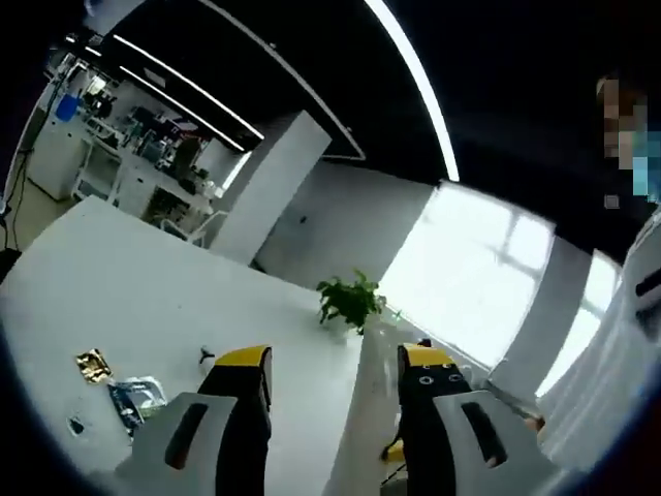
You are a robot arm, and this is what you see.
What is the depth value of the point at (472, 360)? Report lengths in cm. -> Maybe 170.2 cm.
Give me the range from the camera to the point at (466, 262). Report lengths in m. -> Estimated at 2.179 m.
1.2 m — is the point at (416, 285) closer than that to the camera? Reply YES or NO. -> NO
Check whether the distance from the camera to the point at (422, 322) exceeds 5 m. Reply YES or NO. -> NO
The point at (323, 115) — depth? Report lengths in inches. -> About 109.4 in.
